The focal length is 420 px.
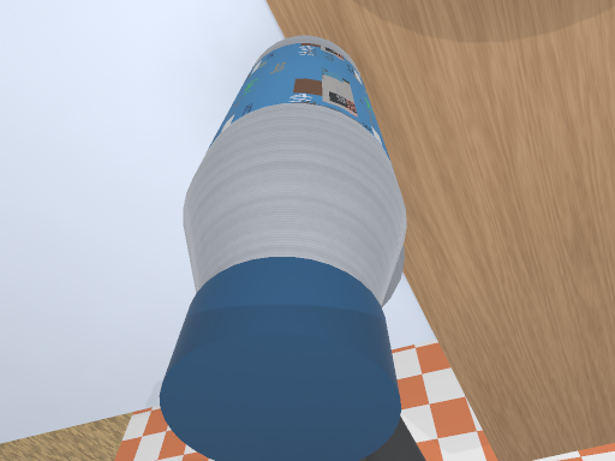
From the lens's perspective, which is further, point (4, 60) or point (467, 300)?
point (467, 300)

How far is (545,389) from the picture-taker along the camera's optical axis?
26.0 centimetres

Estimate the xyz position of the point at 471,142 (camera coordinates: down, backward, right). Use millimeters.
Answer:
(-36, -171, 67)

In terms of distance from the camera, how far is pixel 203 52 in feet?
0.507

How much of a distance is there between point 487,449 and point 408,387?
4.36 inches

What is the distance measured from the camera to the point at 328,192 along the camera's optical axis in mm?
66

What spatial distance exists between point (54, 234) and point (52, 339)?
3.11 inches

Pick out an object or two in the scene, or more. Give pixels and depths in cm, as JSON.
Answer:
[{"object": "bottle", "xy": [290, 319], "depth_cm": 4.6}]

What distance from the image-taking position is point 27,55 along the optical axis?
6.16 inches

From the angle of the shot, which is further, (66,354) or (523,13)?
(66,354)

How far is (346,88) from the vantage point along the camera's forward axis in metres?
0.104

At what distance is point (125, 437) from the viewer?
62.8 centimetres

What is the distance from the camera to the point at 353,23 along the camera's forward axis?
0.482 ft

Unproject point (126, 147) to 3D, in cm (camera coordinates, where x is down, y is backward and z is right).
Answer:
(-3.5, -17.6, -7.6)

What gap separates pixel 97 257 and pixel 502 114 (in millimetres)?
196

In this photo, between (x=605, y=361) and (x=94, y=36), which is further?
(x=605, y=361)

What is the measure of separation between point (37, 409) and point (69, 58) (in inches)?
9.63

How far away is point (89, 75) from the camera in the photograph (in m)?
0.160
